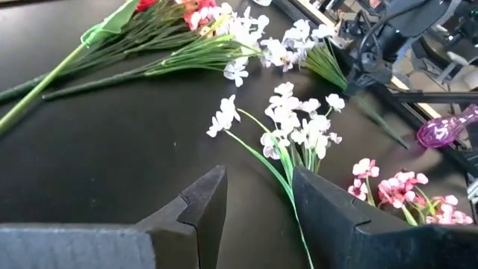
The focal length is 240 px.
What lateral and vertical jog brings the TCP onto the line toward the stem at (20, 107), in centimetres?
left by 20.0 centimetres, up by 0.9 centimetres

